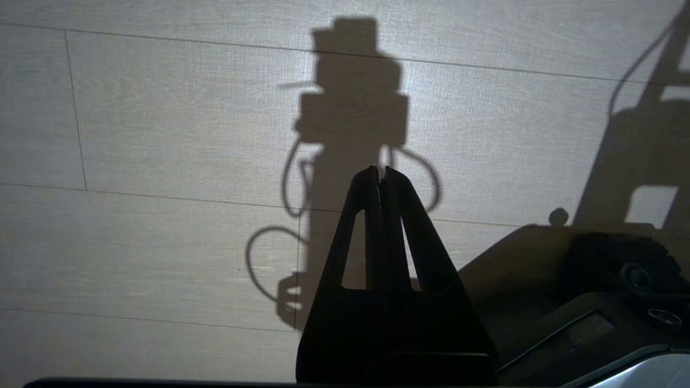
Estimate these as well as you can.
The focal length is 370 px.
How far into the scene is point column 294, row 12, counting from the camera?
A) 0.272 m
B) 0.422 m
B)
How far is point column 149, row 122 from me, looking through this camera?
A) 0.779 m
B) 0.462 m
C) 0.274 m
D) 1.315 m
B)
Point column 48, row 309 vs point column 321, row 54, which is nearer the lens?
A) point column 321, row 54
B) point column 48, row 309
A)
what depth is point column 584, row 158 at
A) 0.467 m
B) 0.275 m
A)
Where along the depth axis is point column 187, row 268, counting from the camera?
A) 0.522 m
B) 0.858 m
A)
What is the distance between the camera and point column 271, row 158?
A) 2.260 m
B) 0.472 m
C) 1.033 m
B)
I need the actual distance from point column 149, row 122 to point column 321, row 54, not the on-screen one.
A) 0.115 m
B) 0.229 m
B)
